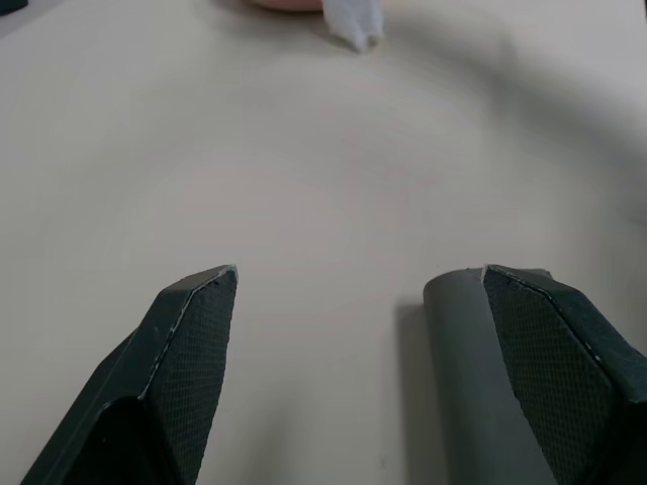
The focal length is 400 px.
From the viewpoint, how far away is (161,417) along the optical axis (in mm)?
59

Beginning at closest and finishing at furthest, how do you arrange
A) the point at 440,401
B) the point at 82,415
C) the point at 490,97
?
the point at 82,415, the point at 440,401, the point at 490,97

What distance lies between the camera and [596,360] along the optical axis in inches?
2.37

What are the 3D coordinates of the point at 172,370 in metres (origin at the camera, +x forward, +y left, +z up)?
(0.063, 0.024, -0.020)

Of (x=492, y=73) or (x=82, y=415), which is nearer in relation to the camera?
(x=82, y=415)

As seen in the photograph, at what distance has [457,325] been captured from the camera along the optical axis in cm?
16.8

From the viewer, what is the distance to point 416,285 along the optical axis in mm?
200

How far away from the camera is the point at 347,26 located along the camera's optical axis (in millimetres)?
340

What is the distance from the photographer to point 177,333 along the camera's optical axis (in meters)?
0.066

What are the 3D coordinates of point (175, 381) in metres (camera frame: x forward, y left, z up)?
(0.064, 0.024, -0.022)

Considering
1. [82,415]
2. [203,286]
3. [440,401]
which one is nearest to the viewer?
[82,415]

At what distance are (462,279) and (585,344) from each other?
0.120 meters

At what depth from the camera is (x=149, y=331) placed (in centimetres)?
6.5

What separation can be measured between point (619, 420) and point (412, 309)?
0.136 metres

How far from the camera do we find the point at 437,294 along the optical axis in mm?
181

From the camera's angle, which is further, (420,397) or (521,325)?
(420,397)

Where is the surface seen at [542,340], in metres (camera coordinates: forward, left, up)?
(0.074, -0.041, -0.017)

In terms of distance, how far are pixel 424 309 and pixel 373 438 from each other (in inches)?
2.52

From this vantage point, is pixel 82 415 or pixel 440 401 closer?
pixel 82 415

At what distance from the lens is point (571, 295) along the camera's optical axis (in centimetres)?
7.3

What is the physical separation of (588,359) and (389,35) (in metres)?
0.356
